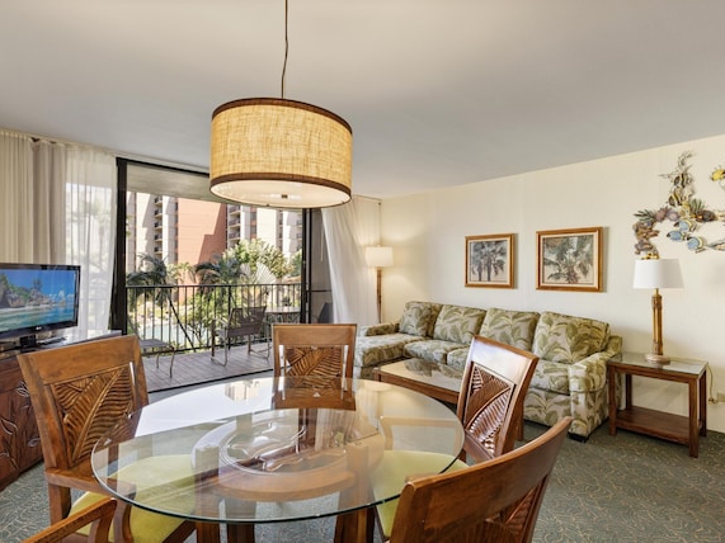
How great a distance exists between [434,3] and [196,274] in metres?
7.31

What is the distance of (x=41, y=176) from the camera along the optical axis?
10.5ft

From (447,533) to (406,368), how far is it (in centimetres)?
312

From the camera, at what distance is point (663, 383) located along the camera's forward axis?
10.8ft

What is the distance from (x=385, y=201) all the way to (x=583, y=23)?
409 cm

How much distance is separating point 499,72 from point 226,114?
1583 millimetres

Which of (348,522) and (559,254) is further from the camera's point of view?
(559,254)

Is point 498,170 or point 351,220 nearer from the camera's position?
point 498,170

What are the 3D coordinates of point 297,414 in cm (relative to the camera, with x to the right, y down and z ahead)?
(-30, 67, 185)

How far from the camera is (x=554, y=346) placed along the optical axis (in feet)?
11.5

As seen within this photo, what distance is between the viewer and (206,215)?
1013 cm

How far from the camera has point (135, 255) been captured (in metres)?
6.56

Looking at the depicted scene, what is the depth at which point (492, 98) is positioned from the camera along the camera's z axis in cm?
243

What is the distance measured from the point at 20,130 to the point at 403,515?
3.93 metres

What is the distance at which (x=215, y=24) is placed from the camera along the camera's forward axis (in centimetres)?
172

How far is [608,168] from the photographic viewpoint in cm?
363

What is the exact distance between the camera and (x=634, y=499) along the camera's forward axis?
2.21m

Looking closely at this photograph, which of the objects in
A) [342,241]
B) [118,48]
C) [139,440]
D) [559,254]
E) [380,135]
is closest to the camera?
[139,440]

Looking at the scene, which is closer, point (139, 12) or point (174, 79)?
point (139, 12)

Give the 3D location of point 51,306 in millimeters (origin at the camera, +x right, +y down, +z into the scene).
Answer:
(-2248, 253, 2840)

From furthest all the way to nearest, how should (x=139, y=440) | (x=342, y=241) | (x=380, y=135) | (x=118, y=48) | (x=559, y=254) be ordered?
(x=342, y=241), (x=559, y=254), (x=380, y=135), (x=118, y=48), (x=139, y=440)

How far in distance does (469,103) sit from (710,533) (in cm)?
263

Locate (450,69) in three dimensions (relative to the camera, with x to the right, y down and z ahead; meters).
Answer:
(0.47, -1.08, 2.09)
